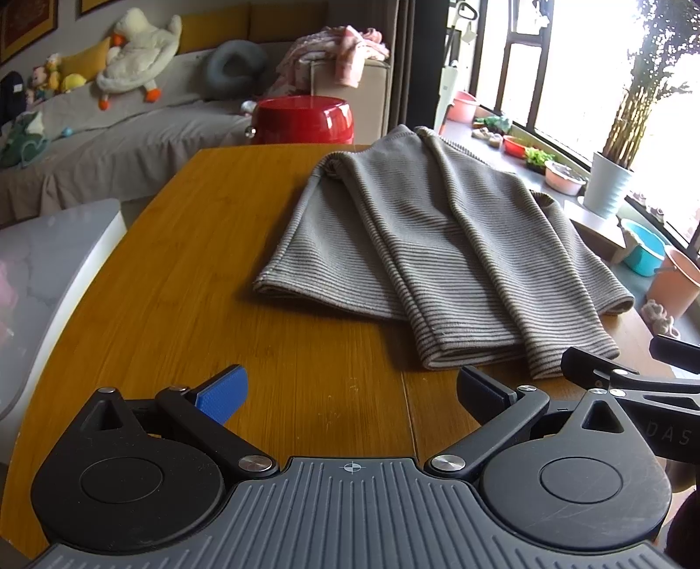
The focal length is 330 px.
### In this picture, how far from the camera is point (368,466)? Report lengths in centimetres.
6.0 centimetres.

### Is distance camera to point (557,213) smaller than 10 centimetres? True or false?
False.

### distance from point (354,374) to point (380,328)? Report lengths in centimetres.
4.0 centimetres.

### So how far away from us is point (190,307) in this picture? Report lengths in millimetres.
216 millimetres.

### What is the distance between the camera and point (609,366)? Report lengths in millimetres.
103 millimetres.

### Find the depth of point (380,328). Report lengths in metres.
0.214 metres.

